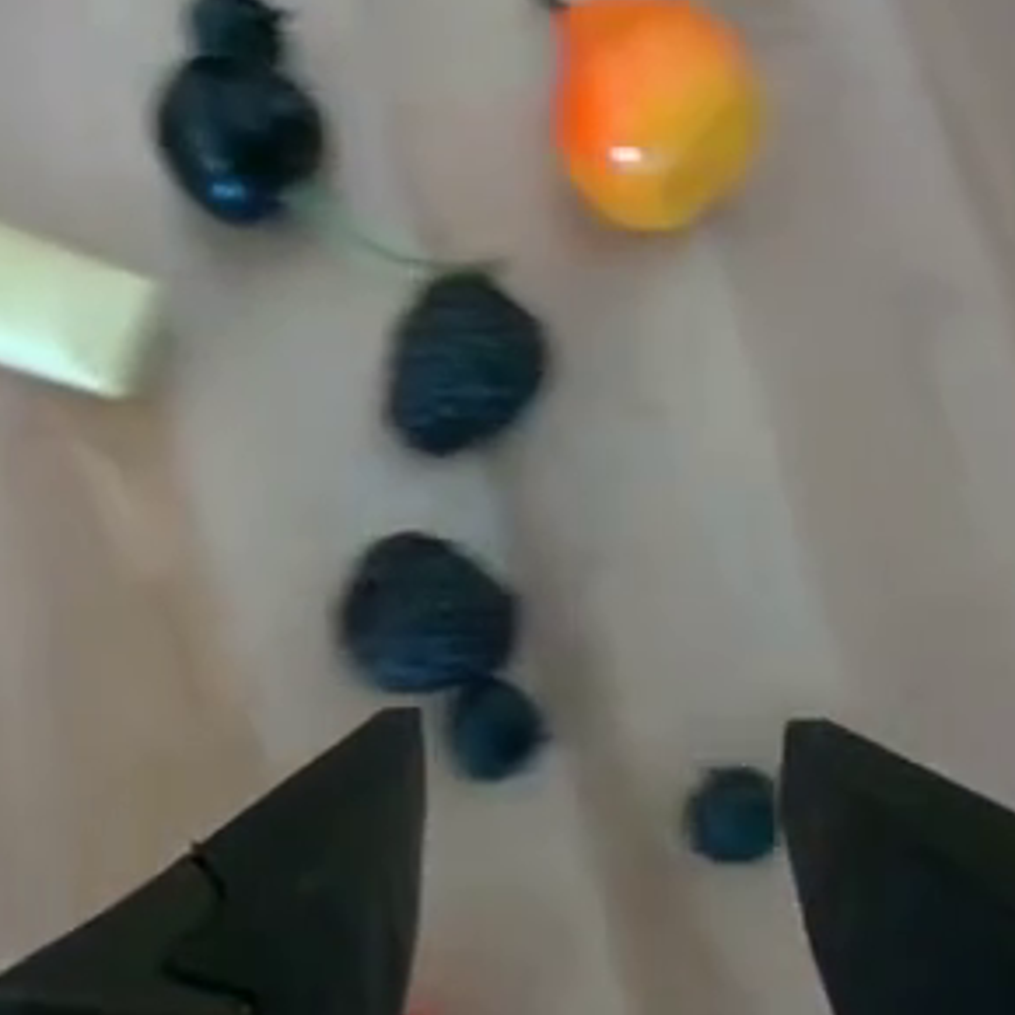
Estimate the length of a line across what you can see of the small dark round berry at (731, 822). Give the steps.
Actual span ≈ 1.4 cm
Edge pixels: (731, 768), (731, 862)
Span in the image = 862 − 768 = 94 px
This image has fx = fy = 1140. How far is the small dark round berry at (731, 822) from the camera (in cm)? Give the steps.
Depth = focal length × actual span ÷ span in the image = 1140 × 1.4 ÷ 94 = 17.0 cm
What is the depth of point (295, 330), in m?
0.176
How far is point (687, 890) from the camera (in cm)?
17.2
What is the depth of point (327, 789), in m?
0.087
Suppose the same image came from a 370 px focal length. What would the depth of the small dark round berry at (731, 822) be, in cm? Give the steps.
Depth = focal length × actual span ÷ span in the image = 370 × 1.4 ÷ 94 = 5.5 cm
